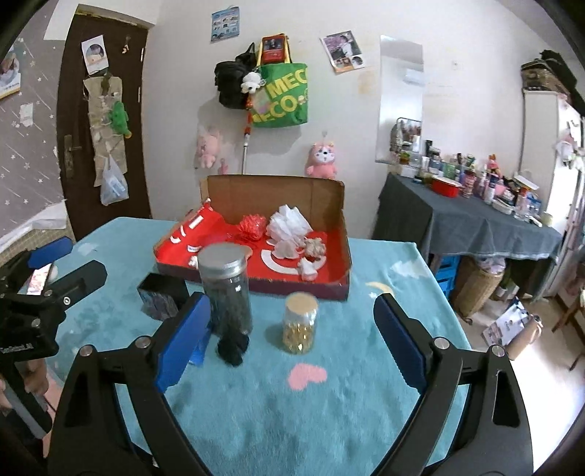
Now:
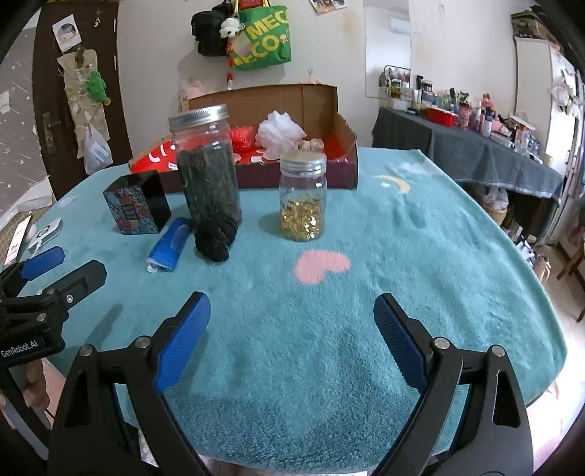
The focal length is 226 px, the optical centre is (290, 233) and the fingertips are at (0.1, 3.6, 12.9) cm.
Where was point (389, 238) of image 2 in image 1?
[360, 355]
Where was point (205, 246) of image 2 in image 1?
[226, 356]
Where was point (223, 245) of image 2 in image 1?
[240, 357]
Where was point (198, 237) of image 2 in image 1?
[221, 348]
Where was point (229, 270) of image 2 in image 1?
[243, 373]
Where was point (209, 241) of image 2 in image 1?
[230, 355]
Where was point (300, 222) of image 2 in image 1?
[296, 340]
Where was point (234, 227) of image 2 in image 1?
[247, 343]
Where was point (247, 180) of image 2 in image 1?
[258, 288]
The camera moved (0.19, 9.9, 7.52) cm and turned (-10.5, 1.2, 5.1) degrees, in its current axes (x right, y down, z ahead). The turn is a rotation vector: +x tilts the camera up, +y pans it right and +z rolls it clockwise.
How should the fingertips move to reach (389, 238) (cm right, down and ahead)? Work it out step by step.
Same point in image 1: (360, 355)
Lens distortion: too large to triangulate
Depth ≈ 21.0 cm
Right of the camera ≈ 9.8 cm
Down from the camera ≈ 0.5 cm
Offset = (right, down, depth) - fingertips = (9.8, 0.5, 21.0) - (0.1, 3.6, 12.9) = (9.7, -3.1, 8.1) cm
Between the fingers? no
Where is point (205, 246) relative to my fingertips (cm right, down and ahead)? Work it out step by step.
Same point in image 1: (226, 356)
Lens distortion: too large to triangulate
Depth ≈ 18.6 cm
Right of the camera ≈ -7.4 cm
Down from the camera ≈ 1.1 cm
Offset = (right, down, depth) - fingertips = (-7.4, 1.1, 18.6) - (0.1, 3.6, 12.9) = (-7.5, -2.5, 5.7) cm
Between the fingers? no
